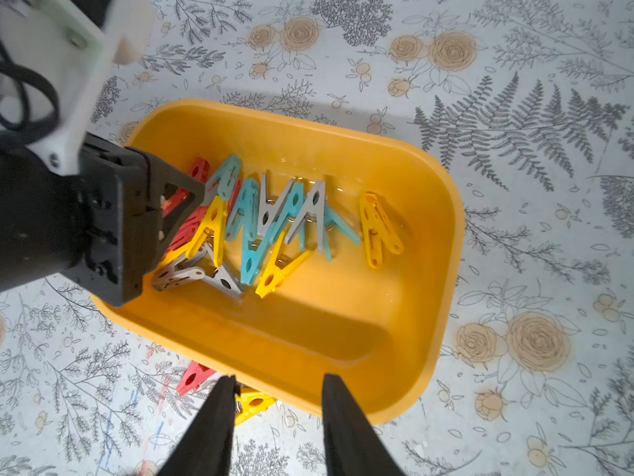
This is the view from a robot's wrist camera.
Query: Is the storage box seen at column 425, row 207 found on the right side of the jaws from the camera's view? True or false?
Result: True
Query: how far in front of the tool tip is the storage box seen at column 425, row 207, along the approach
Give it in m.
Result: ~0.120 meters
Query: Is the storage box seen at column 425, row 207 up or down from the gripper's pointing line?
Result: Up
